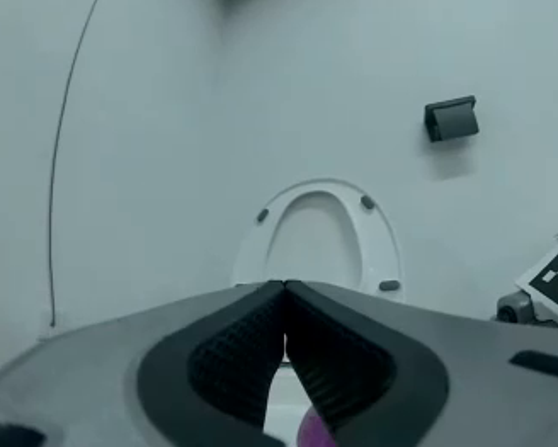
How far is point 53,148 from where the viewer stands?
1.955 ft

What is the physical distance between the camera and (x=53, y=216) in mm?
610

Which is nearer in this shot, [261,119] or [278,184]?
[278,184]

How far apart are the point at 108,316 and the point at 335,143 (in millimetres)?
1030

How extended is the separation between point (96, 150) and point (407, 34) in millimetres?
1382

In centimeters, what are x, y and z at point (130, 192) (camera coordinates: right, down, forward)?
(-53.9, -9.0, 85.5)

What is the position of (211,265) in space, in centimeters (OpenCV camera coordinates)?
(-29.4, 19.4, 114.3)

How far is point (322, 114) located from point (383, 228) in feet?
2.277

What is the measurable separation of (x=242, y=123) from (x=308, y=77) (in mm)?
407

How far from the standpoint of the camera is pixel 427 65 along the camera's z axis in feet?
2.755

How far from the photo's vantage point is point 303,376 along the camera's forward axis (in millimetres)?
111

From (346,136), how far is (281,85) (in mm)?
466

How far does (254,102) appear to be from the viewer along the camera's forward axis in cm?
120.1

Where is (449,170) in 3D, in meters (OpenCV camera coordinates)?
(0.594, -0.156, 0.780)

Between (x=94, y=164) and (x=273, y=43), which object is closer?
(x=94, y=164)

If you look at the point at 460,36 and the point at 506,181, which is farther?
the point at 460,36

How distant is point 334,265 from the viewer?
0.574 metres

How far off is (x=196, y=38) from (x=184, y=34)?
11.2 centimetres

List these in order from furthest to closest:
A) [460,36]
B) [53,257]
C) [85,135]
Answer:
[460,36], [85,135], [53,257]

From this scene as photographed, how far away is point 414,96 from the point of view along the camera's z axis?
85.8cm

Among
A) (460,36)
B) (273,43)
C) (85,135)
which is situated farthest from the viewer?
(273,43)

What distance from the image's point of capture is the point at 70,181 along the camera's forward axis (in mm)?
654

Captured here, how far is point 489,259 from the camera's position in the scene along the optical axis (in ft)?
2.279
